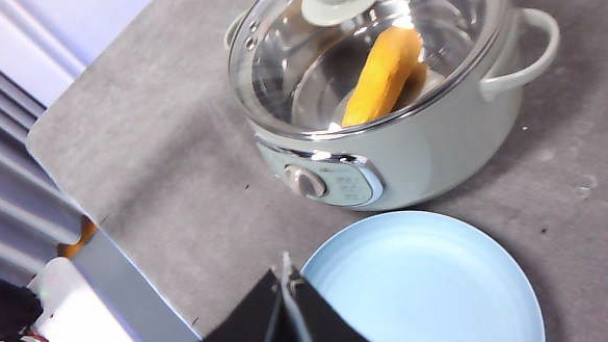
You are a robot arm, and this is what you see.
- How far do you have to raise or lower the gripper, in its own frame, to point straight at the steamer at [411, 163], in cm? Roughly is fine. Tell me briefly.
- It's 4 centimeters down in the gripper's frame.
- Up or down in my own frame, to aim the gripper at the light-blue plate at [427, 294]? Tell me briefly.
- You'd move down.
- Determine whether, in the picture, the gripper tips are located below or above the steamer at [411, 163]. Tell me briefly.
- The gripper tips appear below the steamer at [411, 163] in the picture.
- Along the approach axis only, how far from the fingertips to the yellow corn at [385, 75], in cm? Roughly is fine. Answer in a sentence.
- To be level with the yellow corn at [385, 75], the gripper must still advance 31 centimeters.
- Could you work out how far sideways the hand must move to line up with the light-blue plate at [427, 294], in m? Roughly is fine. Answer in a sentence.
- Taken left-right from the claw, the light-blue plate at [427, 294] is located 0.12 meters to the right.
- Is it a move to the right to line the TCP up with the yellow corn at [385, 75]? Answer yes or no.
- Yes
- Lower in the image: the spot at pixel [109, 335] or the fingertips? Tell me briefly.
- The spot at pixel [109, 335] is lower in the image.
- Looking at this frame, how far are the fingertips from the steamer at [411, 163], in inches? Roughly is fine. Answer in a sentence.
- From the end effector fingertips to the steamer at [411, 163] it is 10 inches.
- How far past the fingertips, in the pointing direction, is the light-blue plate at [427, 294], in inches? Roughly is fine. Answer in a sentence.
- The forward offset of the light-blue plate at [427, 294] from the gripper's fingertips along the tool axis is 8 inches.
